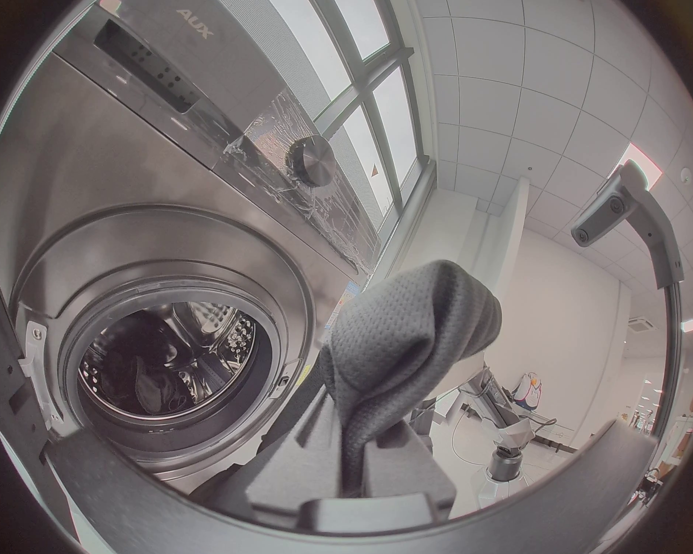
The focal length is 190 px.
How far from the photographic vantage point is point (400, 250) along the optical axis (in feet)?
7.694

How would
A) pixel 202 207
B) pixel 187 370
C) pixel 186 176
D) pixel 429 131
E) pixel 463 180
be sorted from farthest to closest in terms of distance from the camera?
pixel 463 180 → pixel 429 131 → pixel 187 370 → pixel 202 207 → pixel 186 176

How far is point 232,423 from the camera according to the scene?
26.3 cm

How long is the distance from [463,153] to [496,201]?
0.948m

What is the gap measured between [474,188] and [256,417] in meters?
3.334

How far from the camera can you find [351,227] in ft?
1.018

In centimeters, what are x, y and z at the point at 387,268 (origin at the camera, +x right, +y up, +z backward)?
(49.5, 10.4, -226.8)

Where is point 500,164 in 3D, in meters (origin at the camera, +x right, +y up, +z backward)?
(1.883, 1.384, -1.712)

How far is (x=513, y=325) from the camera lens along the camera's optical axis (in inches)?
74.08

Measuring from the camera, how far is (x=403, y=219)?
233.6 centimetres

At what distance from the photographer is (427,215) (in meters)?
2.675

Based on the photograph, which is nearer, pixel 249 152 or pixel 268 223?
pixel 249 152

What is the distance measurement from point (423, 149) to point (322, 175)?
9.327 feet

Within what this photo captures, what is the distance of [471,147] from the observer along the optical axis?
1.763m

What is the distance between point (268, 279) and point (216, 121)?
0.182 m

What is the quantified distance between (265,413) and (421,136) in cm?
294.8

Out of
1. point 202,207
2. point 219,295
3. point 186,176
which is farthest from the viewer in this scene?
point 219,295

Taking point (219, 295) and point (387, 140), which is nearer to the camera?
point (219, 295)

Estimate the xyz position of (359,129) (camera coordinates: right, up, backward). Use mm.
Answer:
(97, 1124, -1227)

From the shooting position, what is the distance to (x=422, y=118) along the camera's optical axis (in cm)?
176.5

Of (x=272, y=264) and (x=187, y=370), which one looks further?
(x=187, y=370)

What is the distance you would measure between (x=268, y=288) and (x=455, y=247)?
280.1cm

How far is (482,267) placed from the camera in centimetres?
234.8
